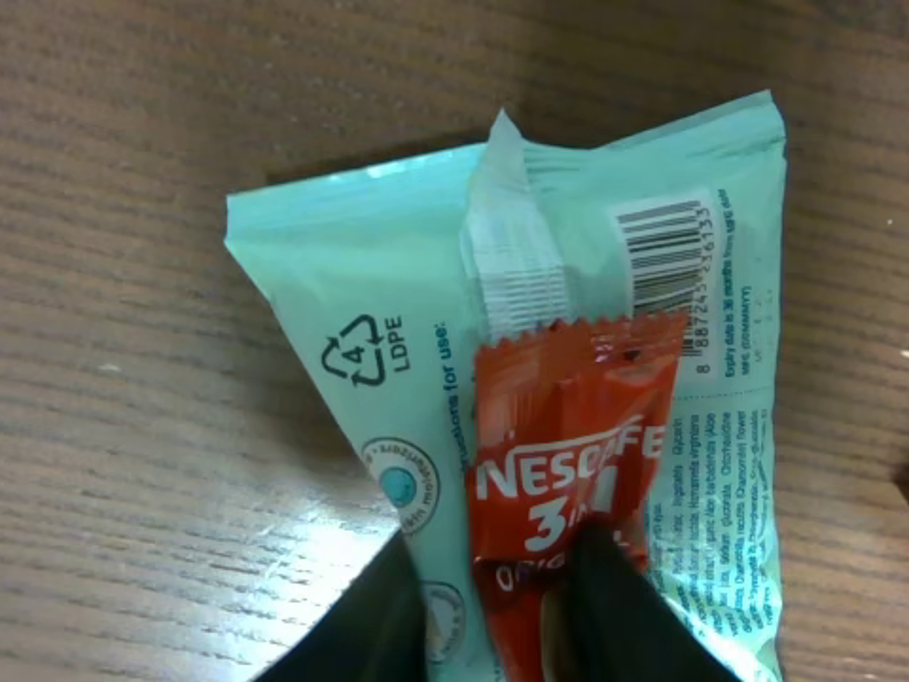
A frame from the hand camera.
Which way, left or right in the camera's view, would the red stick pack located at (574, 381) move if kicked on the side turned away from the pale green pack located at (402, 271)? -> left
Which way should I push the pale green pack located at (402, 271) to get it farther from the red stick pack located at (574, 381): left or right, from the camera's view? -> left
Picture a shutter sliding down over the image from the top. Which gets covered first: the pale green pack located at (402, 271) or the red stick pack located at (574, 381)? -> the pale green pack
